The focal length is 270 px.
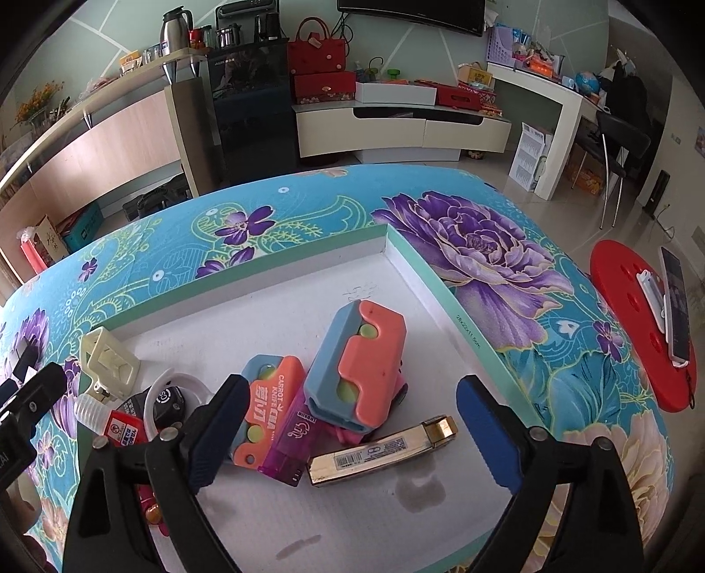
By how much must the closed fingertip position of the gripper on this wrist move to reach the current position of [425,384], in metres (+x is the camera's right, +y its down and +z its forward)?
(0.046, 0.015, 0.033)

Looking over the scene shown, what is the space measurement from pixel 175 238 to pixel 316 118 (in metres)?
1.017

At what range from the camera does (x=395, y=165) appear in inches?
13.49

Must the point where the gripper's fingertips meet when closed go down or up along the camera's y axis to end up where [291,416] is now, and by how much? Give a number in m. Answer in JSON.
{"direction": "down", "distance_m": 0.019}

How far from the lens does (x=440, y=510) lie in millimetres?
112

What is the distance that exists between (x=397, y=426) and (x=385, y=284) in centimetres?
11.2

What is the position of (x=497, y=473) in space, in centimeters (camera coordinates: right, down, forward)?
(4.7, 5.4, 6.4)

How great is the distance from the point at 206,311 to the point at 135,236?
198mm

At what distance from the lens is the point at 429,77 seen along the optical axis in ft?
3.840

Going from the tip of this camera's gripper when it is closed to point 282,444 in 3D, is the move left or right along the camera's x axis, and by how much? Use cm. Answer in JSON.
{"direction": "left", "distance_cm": 3.4}

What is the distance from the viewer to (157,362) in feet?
0.553

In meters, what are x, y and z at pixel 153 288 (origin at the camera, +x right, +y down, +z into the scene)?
(-0.196, -0.015, 0.216)

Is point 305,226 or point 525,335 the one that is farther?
point 305,226

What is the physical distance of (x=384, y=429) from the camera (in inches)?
5.68

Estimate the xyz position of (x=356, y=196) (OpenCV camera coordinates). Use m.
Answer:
(0.006, -0.121, 0.289)

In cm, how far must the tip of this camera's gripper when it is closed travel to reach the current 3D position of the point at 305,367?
5.2

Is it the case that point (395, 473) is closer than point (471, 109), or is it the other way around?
point (395, 473)

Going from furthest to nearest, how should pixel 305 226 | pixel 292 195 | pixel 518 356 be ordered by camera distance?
pixel 292 195
pixel 305 226
pixel 518 356

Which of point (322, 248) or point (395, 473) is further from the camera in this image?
point (322, 248)

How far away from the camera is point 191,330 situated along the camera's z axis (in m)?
0.187

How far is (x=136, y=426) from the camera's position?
10.5cm

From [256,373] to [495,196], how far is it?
14.30 inches

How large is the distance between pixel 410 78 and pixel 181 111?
127.7cm

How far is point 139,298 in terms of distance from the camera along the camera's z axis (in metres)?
0.208

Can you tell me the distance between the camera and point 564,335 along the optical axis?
0.570 ft

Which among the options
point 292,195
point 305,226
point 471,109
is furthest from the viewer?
point 471,109

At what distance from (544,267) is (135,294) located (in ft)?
1.380
